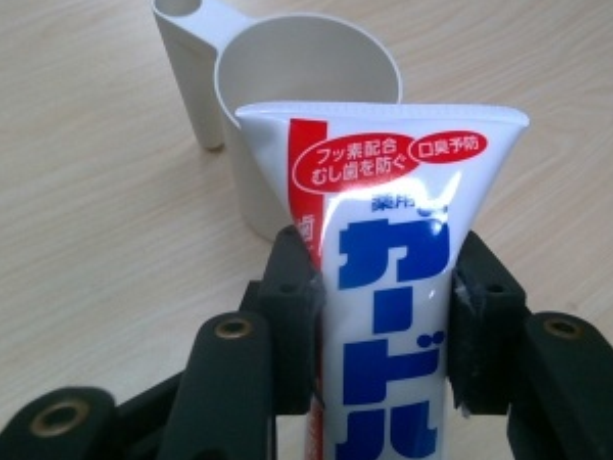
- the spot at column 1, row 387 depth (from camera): 21.3 centimeters
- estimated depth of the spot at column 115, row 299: 23.3 centimeters
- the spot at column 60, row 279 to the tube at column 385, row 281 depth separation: 15.4 centimeters
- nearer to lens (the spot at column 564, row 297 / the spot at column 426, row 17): the spot at column 564, row 297
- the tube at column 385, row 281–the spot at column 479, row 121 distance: 3.4 centimeters
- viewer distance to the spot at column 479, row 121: 7.9 centimeters
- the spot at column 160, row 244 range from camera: 24.7 centimeters
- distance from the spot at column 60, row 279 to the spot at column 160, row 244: 5.2 centimeters
